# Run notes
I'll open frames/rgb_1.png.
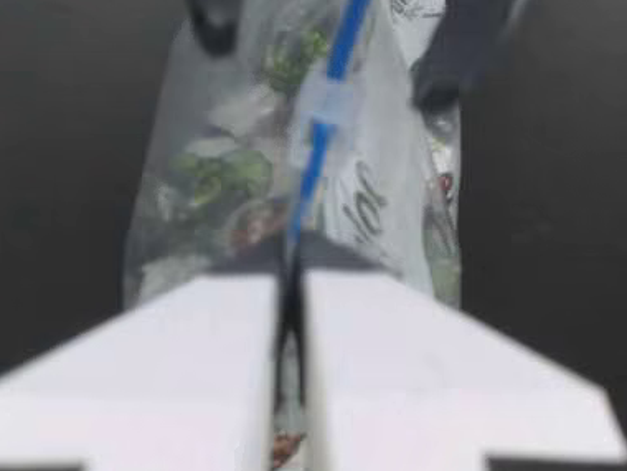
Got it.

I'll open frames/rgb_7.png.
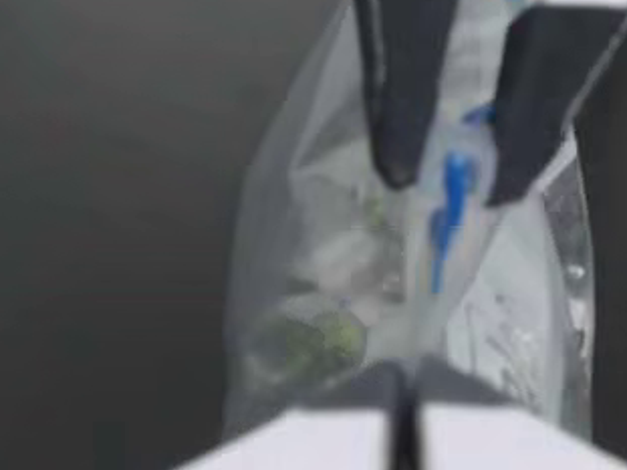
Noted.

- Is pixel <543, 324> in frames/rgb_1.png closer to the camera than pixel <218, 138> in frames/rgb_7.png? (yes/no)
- yes
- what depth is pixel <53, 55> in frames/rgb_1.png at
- about 31.5 centimetres
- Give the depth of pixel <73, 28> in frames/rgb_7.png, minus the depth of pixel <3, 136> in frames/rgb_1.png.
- 6.1 centimetres
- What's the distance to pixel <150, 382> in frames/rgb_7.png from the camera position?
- about 29.0 centimetres
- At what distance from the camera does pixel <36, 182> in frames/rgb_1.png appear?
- about 29.1 centimetres
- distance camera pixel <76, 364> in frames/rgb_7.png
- about 29.3 centimetres
